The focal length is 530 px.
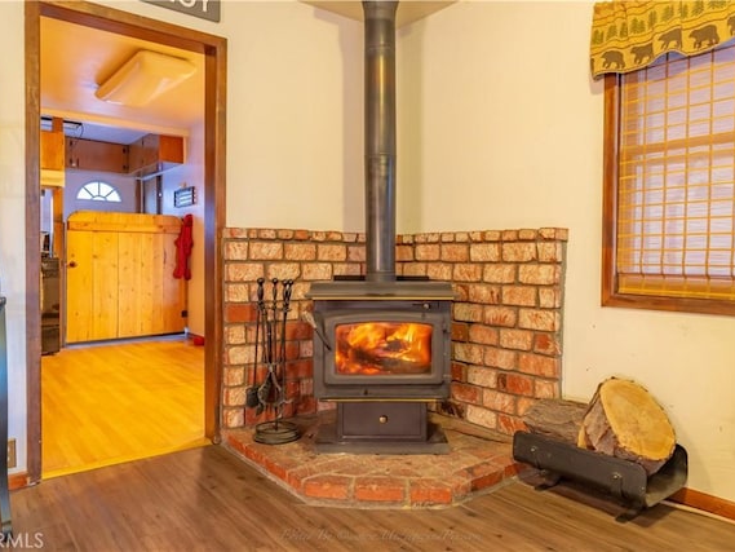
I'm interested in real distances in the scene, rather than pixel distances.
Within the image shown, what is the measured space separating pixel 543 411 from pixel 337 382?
3.07 ft

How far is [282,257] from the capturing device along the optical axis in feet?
9.91

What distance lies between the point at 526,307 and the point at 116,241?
16.7 ft

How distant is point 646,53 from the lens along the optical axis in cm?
219

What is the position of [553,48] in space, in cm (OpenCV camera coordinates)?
(91, -111, 258)

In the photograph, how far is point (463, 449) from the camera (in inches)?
100

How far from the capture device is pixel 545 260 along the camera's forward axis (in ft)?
8.43

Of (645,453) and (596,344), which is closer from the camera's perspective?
(645,453)

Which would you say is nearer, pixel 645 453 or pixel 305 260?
pixel 645 453

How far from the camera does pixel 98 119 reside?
5709mm

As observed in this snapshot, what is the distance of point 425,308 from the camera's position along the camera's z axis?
2.49 metres

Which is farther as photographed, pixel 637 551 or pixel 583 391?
pixel 583 391

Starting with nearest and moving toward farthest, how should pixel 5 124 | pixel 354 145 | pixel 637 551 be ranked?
1. pixel 637 551
2. pixel 5 124
3. pixel 354 145

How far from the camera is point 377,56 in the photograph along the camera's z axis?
2730 millimetres

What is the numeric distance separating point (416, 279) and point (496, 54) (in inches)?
50.4

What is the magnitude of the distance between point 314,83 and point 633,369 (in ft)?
7.59

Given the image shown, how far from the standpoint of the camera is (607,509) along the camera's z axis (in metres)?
2.11

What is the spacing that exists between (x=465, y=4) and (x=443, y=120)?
0.64 metres

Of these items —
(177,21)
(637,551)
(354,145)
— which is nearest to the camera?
(637,551)

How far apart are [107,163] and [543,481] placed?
735 centimetres

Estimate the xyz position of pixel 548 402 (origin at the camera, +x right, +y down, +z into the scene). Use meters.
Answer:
(0.84, 0.58, 2.44)

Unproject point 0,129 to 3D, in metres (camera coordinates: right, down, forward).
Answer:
(-1.52, -0.61, 2.25)

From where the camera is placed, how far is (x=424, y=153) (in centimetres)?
331
